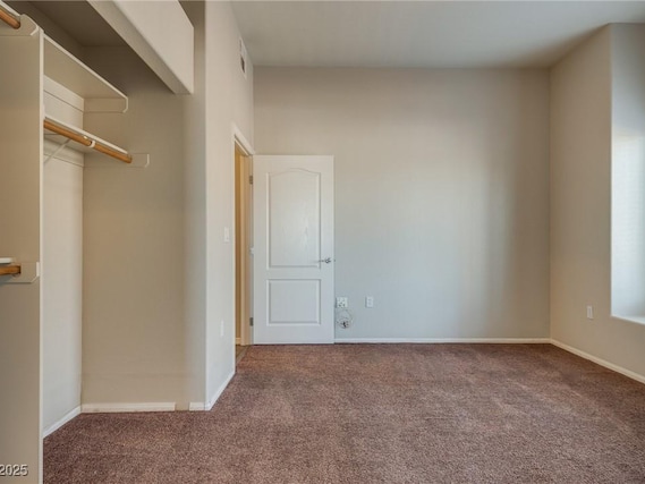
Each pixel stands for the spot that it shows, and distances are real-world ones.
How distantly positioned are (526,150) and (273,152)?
2.80 metres

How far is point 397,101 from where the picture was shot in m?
4.48

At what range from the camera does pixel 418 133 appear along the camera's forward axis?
14.7ft

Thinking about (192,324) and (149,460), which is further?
(192,324)

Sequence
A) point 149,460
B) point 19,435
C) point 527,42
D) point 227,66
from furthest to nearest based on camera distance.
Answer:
point 527,42 > point 227,66 > point 149,460 > point 19,435

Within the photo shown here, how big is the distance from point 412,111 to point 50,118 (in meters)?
3.56

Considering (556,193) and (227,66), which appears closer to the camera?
(227,66)

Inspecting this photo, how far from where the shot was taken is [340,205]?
447 centimetres

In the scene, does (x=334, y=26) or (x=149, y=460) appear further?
(x=334, y=26)

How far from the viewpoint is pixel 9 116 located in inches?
62.9

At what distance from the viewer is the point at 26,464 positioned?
161cm

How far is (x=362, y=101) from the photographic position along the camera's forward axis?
14.7ft

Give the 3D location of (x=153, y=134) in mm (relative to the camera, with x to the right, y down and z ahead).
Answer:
(-1102, -703, 2652)

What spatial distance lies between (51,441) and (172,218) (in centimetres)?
142

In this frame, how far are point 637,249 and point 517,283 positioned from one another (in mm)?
1200

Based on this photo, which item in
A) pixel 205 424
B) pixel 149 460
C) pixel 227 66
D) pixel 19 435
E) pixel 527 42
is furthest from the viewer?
pixel 527 42

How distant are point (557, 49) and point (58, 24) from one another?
429 centimetres

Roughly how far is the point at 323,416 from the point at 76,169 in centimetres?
221

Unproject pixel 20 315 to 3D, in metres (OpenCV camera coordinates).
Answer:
(-1.21, 0.30, 1.63)

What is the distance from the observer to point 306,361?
3.75m

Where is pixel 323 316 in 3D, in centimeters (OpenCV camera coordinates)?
(1, 81, 439)

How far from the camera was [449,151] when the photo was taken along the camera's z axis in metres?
4.48

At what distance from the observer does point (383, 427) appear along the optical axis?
2379 millimetres
